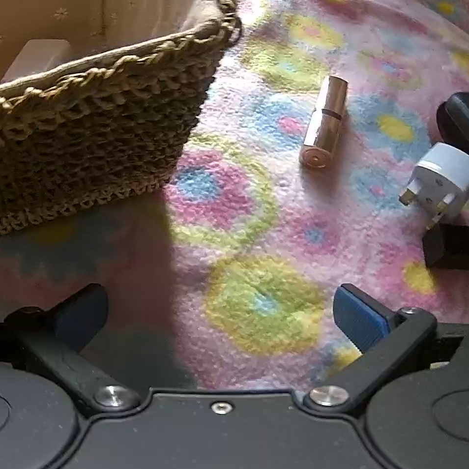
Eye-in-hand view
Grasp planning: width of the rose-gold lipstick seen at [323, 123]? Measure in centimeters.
1.9 cm
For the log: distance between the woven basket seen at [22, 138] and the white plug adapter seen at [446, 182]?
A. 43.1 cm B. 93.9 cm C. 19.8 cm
C
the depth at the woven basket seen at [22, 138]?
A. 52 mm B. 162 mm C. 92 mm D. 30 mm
C
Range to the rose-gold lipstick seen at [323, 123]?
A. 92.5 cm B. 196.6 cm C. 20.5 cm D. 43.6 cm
C
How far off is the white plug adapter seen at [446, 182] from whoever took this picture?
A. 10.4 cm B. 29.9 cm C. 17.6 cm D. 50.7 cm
C
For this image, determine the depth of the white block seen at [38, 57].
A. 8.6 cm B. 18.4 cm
B
